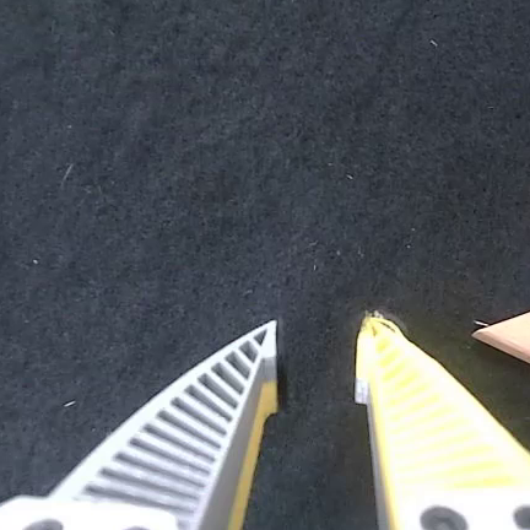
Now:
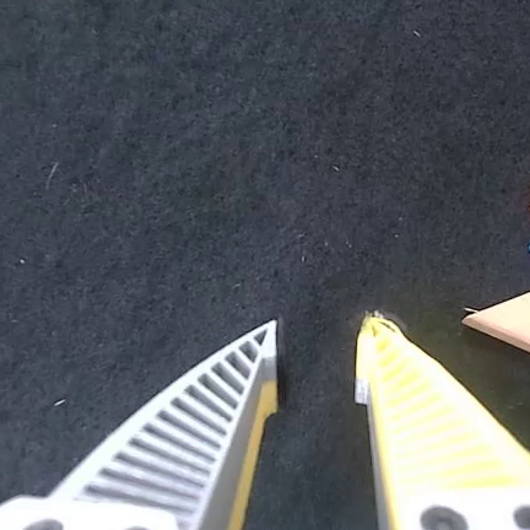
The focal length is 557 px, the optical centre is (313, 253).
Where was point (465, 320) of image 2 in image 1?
[475, 334]
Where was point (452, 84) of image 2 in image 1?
[468, 95]
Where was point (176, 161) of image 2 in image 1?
[190, 165]
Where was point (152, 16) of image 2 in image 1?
[170, 19]
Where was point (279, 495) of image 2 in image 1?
[285, 502]
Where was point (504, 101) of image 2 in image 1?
[521, 114]
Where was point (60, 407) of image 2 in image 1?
[70, 408]
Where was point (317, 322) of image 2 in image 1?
[327, 330]
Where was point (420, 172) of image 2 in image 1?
[434, 183]
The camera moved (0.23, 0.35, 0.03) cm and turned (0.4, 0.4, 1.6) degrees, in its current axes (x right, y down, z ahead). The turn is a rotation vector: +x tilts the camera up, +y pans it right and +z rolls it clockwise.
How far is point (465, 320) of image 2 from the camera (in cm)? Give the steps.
In image 1: (475, 334)
Lens distortion: small
With the camera's turn undone = (475, 334) rotated by (-0.4, -0.4, -1.6) degrees = (473, 333)
Disparity in y = 333 - 320 = 13 px
Pixels from centre = 333 - 253 = 80 px
Depth = (focal length * move down - pixels from centre * move ahead) / disparity = (557 * 0.35 - 80 * 0.03) / 13 = (194.95 - 2.4) / 13 = 192.55 / 13 = 14.8 cm
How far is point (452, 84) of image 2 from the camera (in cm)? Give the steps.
In image 1: (468, 95)
Lens distortion: small
With the camera's turn undone = (468, 95) rotated by (-0.4, -0.4, -1.6) degrees = (459, 95)
Disparity in y = 95 - 84 = 11 px
Pixels from centre = 95 - 253 = -158 px
Depth = (focal length * move down - pixels from centre * move ahead) / disparity = (557 * 0.35 - (-158) * 0.03) / 11 = (194.95 - (-4.74)) / 11 = 199.69 / 11 = 18.2 cm
